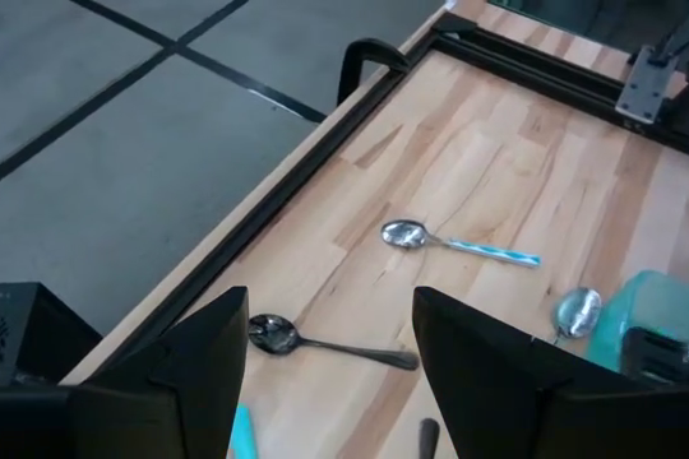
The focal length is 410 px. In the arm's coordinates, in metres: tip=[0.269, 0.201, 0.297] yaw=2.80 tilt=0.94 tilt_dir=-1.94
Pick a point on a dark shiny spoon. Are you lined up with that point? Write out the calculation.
Dark shiny spoon: pixel (277, 338)
Where the gripper would land, going straight down: (297, 449)
Gap right in the image: about -0.020 m
Gap up in the image: about 0.094 m
Image right, in the arm's axes = (cos(yaw), sin(yaw)) = (cos(2.80), sin(2.80)) = (-0.942, 0.335)
Image up, in the arm's axes = (-sin(yaw), cos(yaw)) = (-0.335, -0.942)
Move = gap right * image right + gap up * image up = -0.020 * (-0.942, 0.335) + 0.094 * (-0.335, -0.942) = (-0.013, -0.095) m
New position = tip + move = (0.269, 0.201) + (-0.013, -0.095) = (0.256, 0.106) m
Distance to move = sqrt((-0.013)^2 + (-0.095)^2) = 0.096 m
Lined up (within 0.02 m)? 0.096 >= 0.02, so no
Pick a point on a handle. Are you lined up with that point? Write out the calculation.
Handle: pixel (401, 358)
Where the gripper would land, going straight down: (297, 449)
Gap right in the image: about 0.102 m
Gap up in the image: about 0.080 m
Image right, in the arm's axes = (cos(yaw), sin(yaw)) = (cos(2.80), sin(2.80)) = (-0.942, 0.335)
Image up, in the arm's axes = (-sin(yaw), cos(yaw)) = (-0.335, -0.942)
Move = gap right * image right + gap up * image up = 0.102 * (-0.942, 0.335) + 0.080 * (-0.335, -0.942) = (-0.123, -0.041) m
New position = tip + move = (0.269, 0.201) + (-0.123, -0.041) = (0.146, 0.160) m
Distance to move = sqrt((-0.123)^2 + (-0.041)^2) = 0.130 m
Lined up (within 0.02 m)? 0.130 >= 0.02, so no
